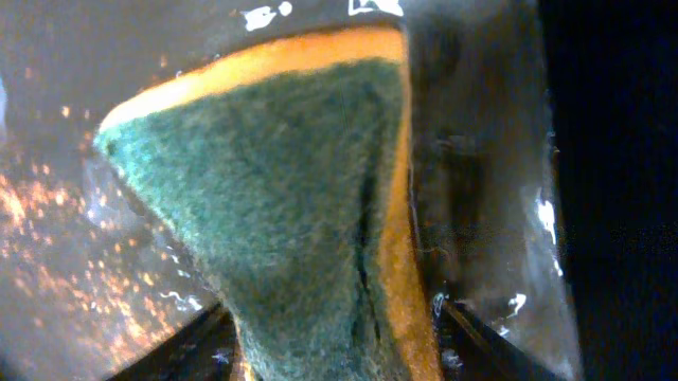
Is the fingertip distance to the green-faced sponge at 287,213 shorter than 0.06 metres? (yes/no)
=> Yes
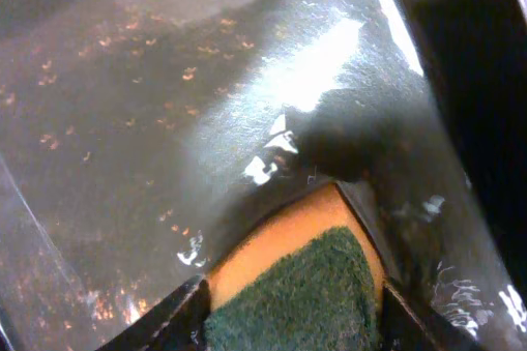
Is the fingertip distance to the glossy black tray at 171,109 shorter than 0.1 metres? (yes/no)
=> Yes
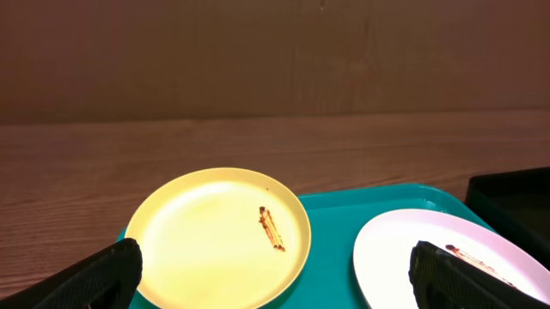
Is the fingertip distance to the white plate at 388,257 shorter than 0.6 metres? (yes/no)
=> Yes
